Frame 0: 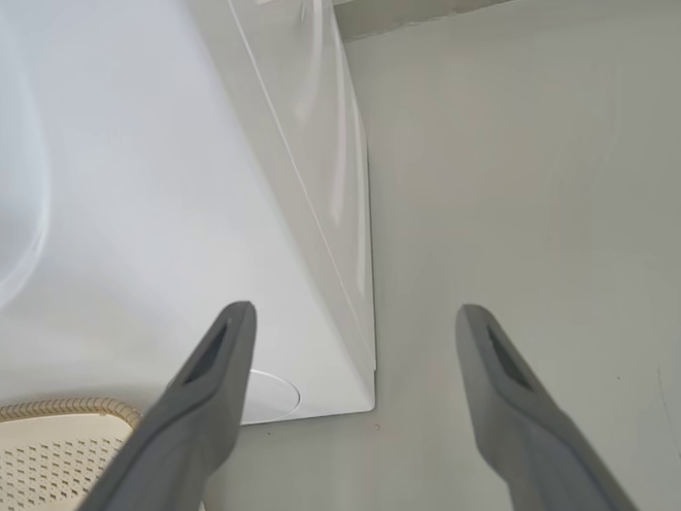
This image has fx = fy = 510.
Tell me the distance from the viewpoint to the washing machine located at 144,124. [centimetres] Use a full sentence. From the lens, the washing machine located at 144,124 is about 20.8 centimeters away.
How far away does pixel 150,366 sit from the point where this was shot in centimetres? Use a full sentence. The camera sees pixel 150,366 at a depth of 36.4 centimeters.
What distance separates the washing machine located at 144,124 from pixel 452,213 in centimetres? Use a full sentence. distance from the washing machine located at 144,124 to pixel 452,213 is roughly 39.6 centimeters
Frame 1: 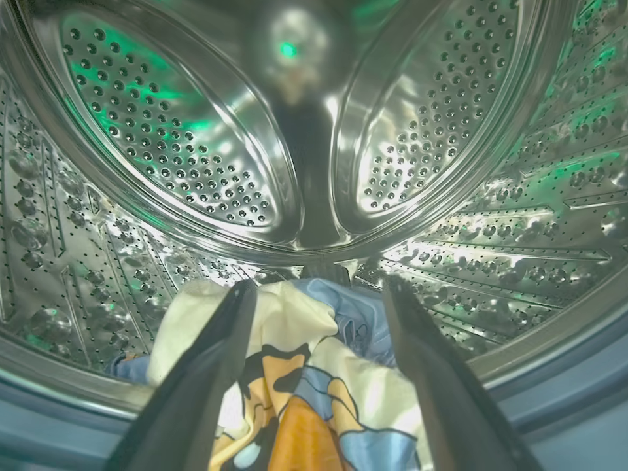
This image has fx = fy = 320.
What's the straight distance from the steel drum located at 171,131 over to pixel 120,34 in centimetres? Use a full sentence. Between the steel drum located at 171,131 and pixel 120,34, the distance is 10.0 centimeters.
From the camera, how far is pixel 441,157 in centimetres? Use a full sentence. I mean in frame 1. In camera coordinates, pixel 441,157 has a depth of 38.5 centimeters.
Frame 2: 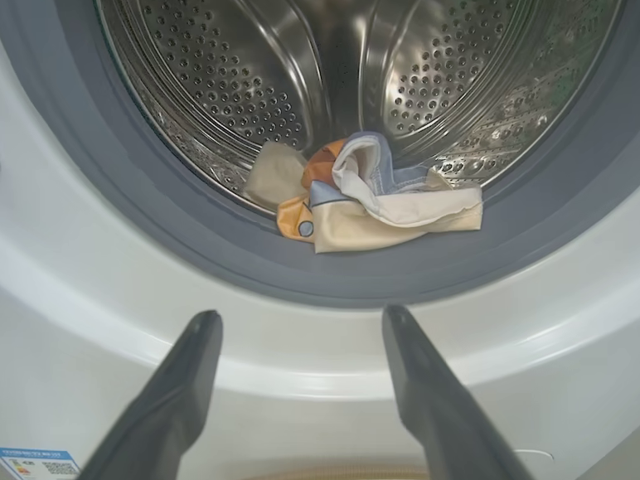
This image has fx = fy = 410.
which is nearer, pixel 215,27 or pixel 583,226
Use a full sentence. Between pixel 215,27 and pixel 583,226, the lens is nearest to pixel 583,226.
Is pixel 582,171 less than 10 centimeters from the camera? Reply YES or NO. NO
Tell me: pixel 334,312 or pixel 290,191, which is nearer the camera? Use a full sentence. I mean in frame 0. Of pixel 334,312 and pixel 290,191, the one in front from the camera's view is pixel 290,191.
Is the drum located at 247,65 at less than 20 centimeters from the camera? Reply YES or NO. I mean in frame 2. NO
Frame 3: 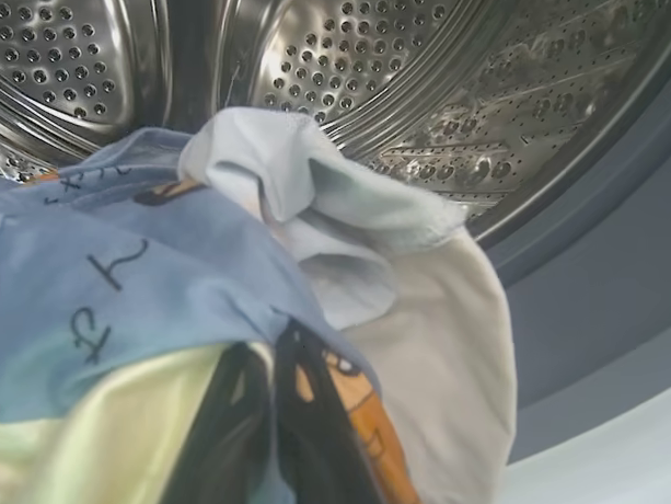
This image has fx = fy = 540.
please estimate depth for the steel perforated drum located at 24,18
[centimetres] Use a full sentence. The estimated depth of the steel perforated drum located at 24,18 from the camera is 38.0 centimeters.
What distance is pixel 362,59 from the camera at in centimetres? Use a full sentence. Relative to the camera, pixel 362,59 sits at a depth of 45.2 centimeters.
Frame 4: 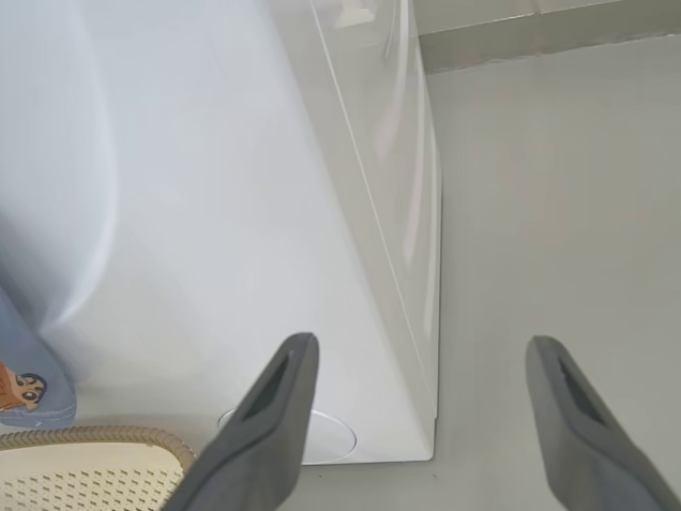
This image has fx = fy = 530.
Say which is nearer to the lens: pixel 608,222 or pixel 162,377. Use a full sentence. Comparing pixel 608,222 with pixel 162,377, the nearer to the camera is pixel 162,377.
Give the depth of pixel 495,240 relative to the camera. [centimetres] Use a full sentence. Along the camera's viewing axis, pixel 495,240 is 56.4 centimeters out.
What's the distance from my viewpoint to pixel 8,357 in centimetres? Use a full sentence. Relative to the camera, pixel 8,357 sits at a depth of 31.9 centimeters.
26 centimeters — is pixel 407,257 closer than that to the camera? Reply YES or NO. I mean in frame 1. NO
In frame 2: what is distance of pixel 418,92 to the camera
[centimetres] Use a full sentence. Pixel 418,92 sits 54.9 centimeters from the camera.
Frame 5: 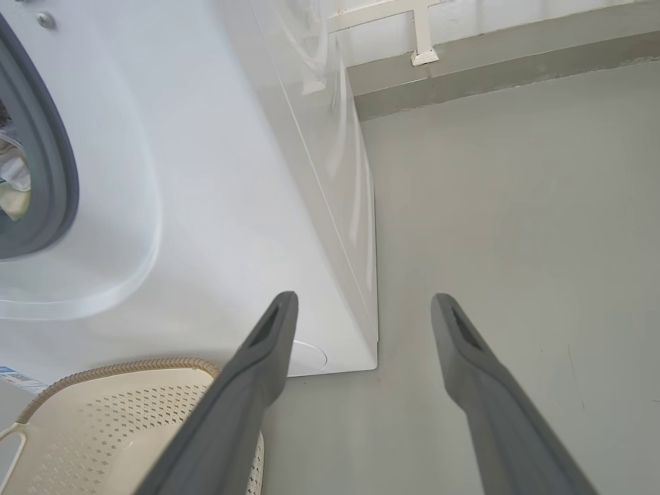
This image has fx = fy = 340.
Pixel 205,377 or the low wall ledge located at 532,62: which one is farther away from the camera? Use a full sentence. Ranking pixel 205,377 and the low wall ledge located at 532,62 by depth, the farther comes out as the low wall ledge located at 532,62.
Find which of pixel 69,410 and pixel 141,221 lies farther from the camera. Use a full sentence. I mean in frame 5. Seen from the camera, of pixel 69,410 and pixel 141,221 the further one is pixel 69,410.
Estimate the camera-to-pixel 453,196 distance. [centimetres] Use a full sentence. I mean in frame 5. Pixel 453,196 sits 57.8 centimeters from the camera.
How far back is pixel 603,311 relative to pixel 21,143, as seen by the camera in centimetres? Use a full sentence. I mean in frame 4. Subtracting the depth of pixel 21,143 from that of pixel 603,311 gives 20.6 centimeters.
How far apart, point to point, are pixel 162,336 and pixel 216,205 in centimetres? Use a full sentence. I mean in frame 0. The distance separating pixel 162,336 and pixel 216,205 is roughly 13.1 centimeters.
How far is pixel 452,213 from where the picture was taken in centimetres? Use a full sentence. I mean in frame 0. Pixel 452,213 has a depth from the camera of 54.7 centimeters.
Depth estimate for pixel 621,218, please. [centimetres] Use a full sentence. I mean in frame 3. In camera coordinates, pixel 621,218 has a depth of 18.8 centimeters.
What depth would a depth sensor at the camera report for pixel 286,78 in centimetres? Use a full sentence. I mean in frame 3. In camera coordinates, pixel 286,78 has a depth of 44.3 centimeters.
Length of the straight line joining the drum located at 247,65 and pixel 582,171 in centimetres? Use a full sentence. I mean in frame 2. Pixel 582,171 lies at a distance from the drum located at 247,65 of about 42.4 centimeters.
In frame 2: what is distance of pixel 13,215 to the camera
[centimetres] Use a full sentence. Along the camera's viewing axis, pixel 13,215 is 21.0 centimeters out.
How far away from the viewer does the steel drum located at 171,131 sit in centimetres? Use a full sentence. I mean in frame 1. The depth of the steel drum located at 171,131 is 36.3 centimeters.
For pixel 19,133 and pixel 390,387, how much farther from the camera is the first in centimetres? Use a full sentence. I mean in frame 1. The front-to-back separation from pixel 390,387 back to pixel 19,133 is 12.7 centimeters.
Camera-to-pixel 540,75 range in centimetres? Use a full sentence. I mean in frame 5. The z-distance from the camera to pixel 540,75 is 71.9 centimeters.
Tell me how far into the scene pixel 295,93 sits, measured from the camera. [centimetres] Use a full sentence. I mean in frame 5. The estimated depth of pixel 295,93 from the camera is 23.6 centimeters.
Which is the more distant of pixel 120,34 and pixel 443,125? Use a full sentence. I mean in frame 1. When pixel 120,34 and pixel 443,125 are compared by camera distance, the farther is pixel 443,125.
